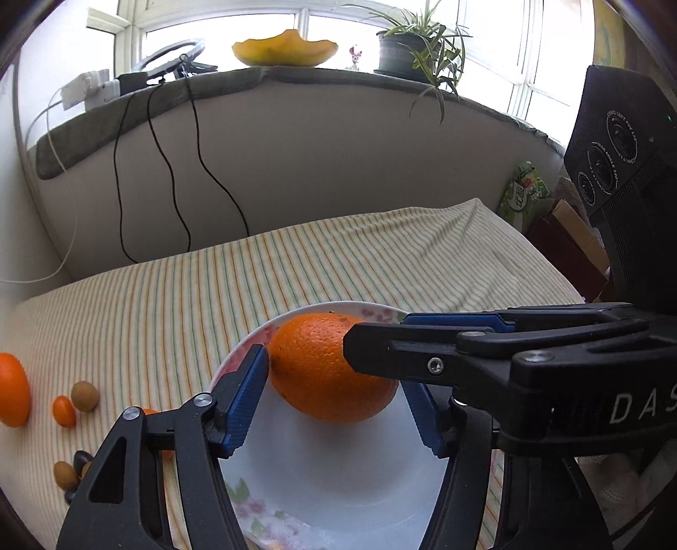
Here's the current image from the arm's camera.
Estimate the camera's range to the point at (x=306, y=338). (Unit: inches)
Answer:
Somewhere near 4.4 in.
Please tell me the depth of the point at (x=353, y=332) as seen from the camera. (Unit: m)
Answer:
Around 0.087 m.
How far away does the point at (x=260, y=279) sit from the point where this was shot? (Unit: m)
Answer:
It's 0.240 m away.
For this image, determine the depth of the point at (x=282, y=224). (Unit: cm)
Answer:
It's about 48.0 cm away.
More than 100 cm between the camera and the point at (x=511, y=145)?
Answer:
nope
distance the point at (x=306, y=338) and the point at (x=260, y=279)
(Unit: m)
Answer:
Estimated: 0.143 m.
